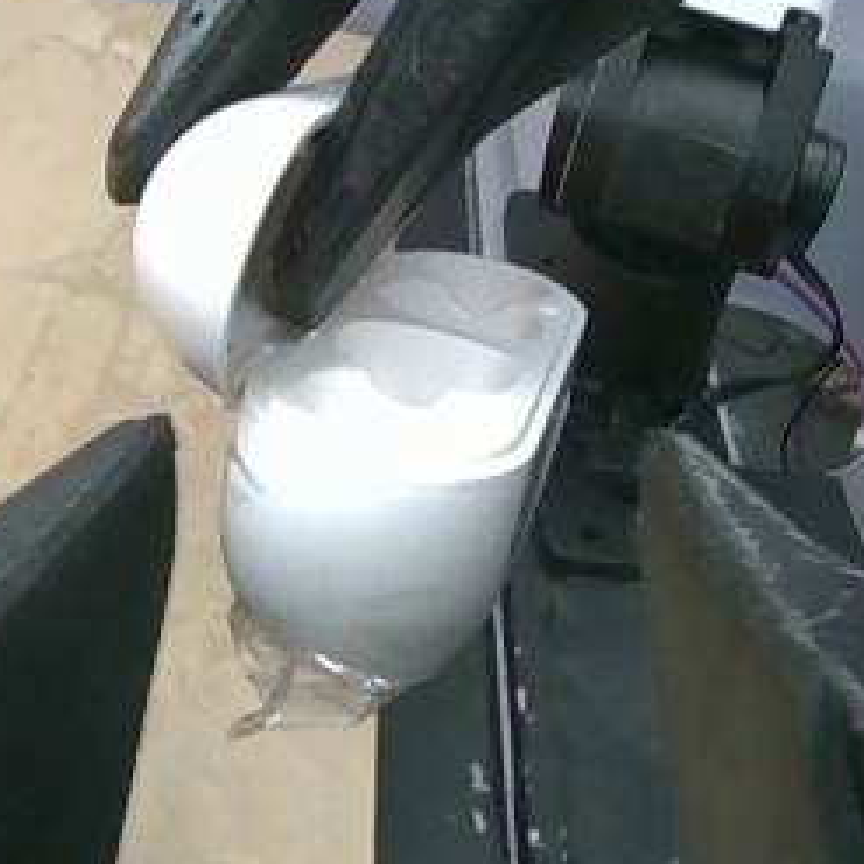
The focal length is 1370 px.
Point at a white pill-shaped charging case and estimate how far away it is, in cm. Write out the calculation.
Pixel: (397, 428)
Opposite edges: (138, 212), (513, 553)
Apparent size = √((513 − 138)² + (553 − 212)²) = 507 px
Actual size ≈ 4.0 cm
Depth = focal length × actual size ÷ apparent size = 1370 × 4.0 ÷ 507 = 10.8 cm
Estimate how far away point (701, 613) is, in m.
0.109
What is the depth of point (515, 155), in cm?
62.3
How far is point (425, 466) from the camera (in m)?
0.103
